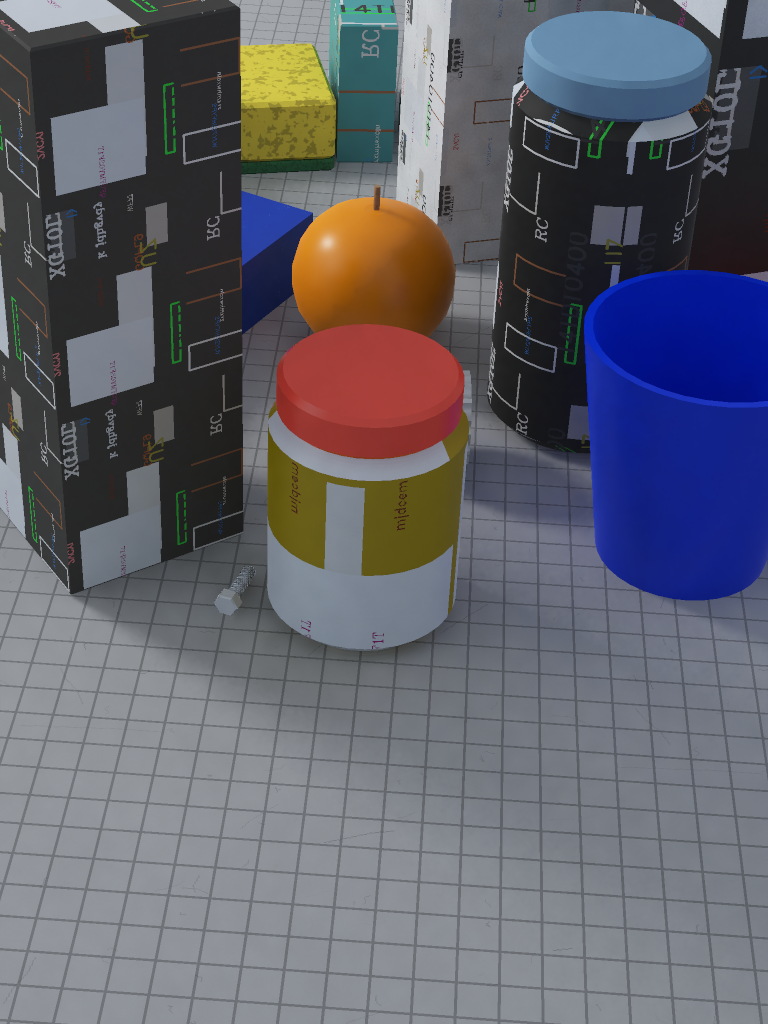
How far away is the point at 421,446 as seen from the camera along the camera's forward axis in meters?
0.584

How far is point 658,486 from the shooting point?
0.628 meters

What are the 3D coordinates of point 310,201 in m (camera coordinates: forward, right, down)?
(0.889, -0.035, -0.146)

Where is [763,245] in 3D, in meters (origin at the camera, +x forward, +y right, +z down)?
(0.757, 0.152, -0.107)

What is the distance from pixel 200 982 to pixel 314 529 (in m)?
0.150

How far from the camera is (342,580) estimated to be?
607 millimetres

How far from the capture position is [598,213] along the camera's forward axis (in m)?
0.663

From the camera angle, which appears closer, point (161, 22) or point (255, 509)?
point (161, 22)

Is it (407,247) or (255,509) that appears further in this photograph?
(407,247)

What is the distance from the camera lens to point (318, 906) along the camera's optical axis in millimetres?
542

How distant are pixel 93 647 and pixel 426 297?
0.211 meters

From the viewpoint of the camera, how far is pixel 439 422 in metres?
0.584

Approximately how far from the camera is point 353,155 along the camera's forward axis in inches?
36.23

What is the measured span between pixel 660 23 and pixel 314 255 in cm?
16.2

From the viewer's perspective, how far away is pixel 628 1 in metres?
0.791

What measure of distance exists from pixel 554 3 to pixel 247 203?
0.506 ft

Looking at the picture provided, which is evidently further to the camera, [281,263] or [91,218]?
[281,263]
